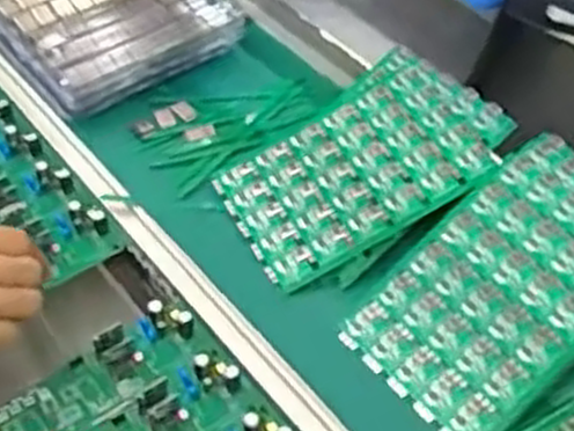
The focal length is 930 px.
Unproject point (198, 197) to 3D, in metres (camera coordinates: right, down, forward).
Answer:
(-0.061, -0.013, 0.635)

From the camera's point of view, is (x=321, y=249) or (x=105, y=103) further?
(x=105, y=103)

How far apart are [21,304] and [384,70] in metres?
0.302

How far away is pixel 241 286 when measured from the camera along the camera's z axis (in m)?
0.593

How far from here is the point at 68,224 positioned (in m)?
0.627

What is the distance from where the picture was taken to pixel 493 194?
584 mm

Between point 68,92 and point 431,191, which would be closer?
point 431,191

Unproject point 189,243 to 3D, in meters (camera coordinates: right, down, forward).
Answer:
(-0.066, 0.019, 0.619)

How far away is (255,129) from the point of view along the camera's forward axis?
2.237 feet

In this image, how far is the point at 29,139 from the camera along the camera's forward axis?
2.224 ft

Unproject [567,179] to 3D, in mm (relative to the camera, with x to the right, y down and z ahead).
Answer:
(173, -23, 578)

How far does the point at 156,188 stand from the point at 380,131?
0.523 ft

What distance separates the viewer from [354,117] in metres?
0.642

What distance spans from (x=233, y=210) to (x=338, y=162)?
0.256ft

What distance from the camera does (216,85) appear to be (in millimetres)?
721

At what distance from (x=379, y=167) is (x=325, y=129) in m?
0.050

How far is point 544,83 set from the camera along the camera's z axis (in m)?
0.666

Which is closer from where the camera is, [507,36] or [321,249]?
[321,249]

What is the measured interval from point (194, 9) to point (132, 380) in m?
0.315

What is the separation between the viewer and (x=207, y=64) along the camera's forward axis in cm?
72.4

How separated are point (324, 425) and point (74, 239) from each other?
0.215 m
